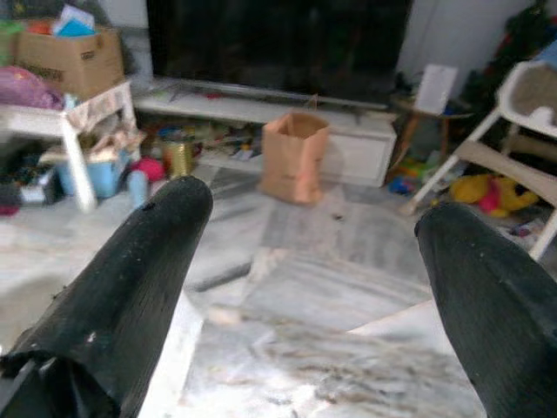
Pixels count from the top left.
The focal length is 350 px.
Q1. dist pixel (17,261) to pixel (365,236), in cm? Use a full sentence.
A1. As the crow flies, pixel (17,261) to pixel (365,236) is 120.0cm.

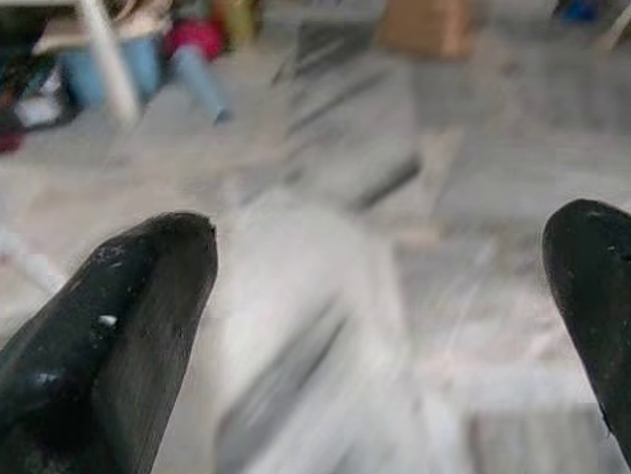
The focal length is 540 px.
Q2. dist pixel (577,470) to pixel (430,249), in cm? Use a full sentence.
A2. As the crow flies, pixel (577,470) to pixel (430,249) is 44.0cm.

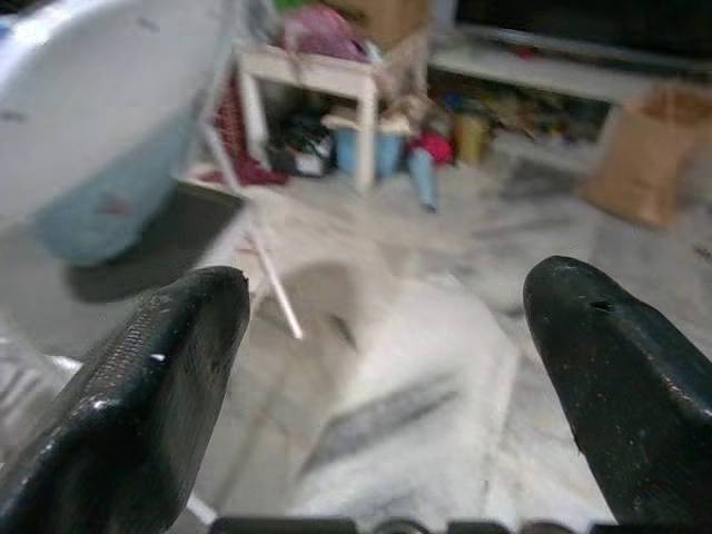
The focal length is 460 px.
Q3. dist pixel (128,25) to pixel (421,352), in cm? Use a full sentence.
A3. As the crow flies, pixel (128,25) to pixel (421,352) is 80.4cm.

